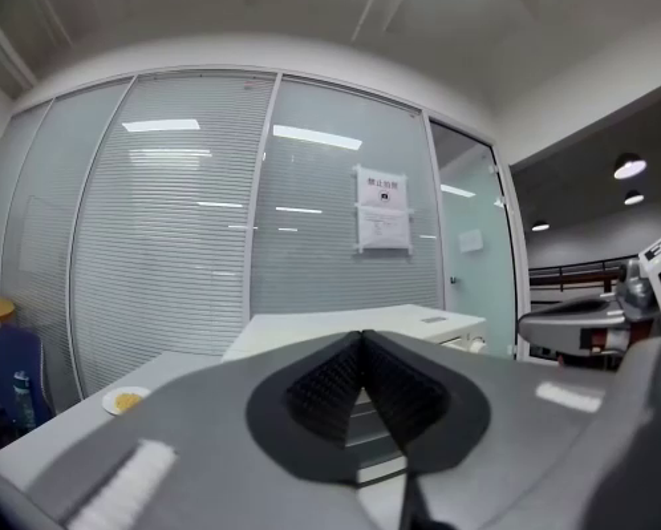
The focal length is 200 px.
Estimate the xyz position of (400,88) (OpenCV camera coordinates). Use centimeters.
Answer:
(51.3, -135.2, 111.0)

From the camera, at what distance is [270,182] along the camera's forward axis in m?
0.906

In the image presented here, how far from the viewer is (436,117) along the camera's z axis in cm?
115.9

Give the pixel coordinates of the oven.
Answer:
(352, 327)

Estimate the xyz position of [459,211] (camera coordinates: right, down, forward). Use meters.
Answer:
(1.125, -0.441, 1.472)

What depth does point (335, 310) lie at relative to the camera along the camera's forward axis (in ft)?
3.125

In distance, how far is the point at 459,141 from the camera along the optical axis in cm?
131.6

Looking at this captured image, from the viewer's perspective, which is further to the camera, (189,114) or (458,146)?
(458,146)

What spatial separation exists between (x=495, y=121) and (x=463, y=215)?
1.249 meters

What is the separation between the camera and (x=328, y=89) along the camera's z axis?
3.248ft

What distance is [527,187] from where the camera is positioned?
292.9 centimetres

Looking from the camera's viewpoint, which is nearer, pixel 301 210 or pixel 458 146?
pixel 301 210

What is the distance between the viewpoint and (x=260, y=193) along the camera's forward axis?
35.28 inches

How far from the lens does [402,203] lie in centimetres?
104.7

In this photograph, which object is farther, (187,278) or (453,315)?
(187,278)

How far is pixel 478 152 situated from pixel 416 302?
5.220ft

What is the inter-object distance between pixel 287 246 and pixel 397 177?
744 millimetres

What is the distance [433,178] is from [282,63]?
4.286 feet
